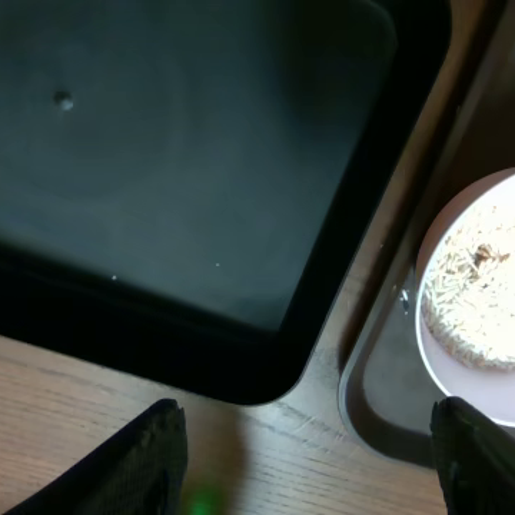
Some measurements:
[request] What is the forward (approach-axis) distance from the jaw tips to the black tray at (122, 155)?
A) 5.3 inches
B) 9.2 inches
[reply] A) 5.3 inches
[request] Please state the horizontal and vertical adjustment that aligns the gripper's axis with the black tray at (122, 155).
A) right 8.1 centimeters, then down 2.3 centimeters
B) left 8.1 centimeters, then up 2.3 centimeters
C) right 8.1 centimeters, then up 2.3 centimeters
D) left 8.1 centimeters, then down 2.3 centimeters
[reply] B) left 8.1 centimeters, then up 2.3 centimeters
